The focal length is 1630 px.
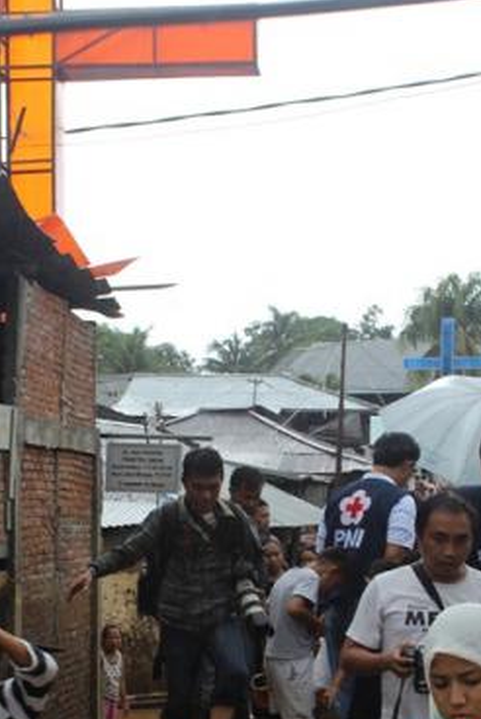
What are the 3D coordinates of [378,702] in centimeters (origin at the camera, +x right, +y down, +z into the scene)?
(73, 181, 850)

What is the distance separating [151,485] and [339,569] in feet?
25.0

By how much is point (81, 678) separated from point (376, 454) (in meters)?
6.88

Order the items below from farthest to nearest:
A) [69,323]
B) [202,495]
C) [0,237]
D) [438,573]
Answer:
1. [69,323]
2. [0,237]
3. [202,495]
4. [438,573]

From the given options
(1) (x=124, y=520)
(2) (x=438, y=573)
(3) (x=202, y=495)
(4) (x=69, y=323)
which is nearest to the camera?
(2) (x=438, y=573)

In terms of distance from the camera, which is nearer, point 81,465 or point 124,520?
point 81,465

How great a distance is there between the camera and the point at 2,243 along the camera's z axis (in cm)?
1284

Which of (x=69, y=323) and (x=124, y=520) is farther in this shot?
(x=124, y=520)

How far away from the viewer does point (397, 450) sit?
959 centimetres

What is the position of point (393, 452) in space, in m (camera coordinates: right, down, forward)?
(0.90, 0.55, 9.59)

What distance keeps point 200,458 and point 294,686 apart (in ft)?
5.72

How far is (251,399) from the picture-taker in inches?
1855

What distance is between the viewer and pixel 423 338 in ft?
250

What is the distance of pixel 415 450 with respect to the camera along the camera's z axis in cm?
963

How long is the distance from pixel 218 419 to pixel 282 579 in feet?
103

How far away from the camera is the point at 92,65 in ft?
71.9

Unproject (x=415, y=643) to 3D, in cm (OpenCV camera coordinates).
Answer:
(71, 115, 652)

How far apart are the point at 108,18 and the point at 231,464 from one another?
29.9m

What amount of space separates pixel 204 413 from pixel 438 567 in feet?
118

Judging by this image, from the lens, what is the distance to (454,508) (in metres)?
6.38

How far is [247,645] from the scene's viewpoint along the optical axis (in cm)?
1074

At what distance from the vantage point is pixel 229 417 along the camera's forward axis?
42.9 meters
